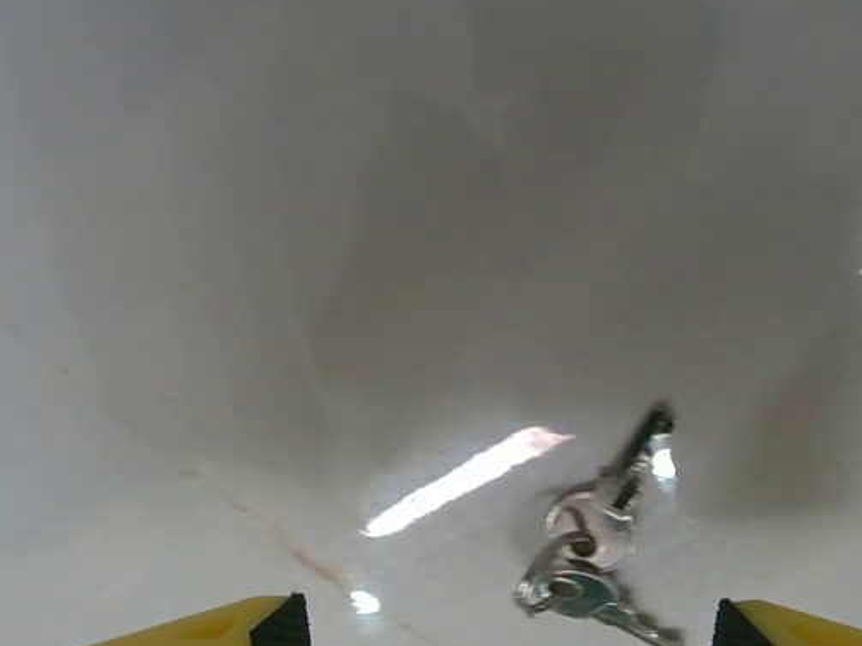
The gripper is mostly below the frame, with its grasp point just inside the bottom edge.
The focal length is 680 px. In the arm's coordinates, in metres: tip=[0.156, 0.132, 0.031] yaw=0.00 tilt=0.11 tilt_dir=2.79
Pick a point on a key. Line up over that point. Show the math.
Key: pixel (597, 561)
Spot straight below the gripper: (525, 543)
Gap right in the picture ≈ 0.012 m
Gap up in the picture ≈ -0.002 m
Picture right, in the arm's axes = (cos(yaw), sin(yaw)) = (cos(0.00), sin(0.00)) = (1.000, 0.000)
Picture up, in the arm's axes = (-sin(yaw), cos(yaw)) = (0.000, 1.000)
Move = gap right × picture right + gap up × picture up = 0.012 × (1.000, 0.000) + (-0.002) × (0.000, 1.000) = (0.012, -0.002) m
Goal = tip + move = (0.156, 0.132) + (0.012, -0.002) = (0.168, 0.130) m
Distance to move = √(0.012² + (-0.002)²) = 0.012 m
Already lined up (within 0.02 m)? 0.012 < 0.02, so yes
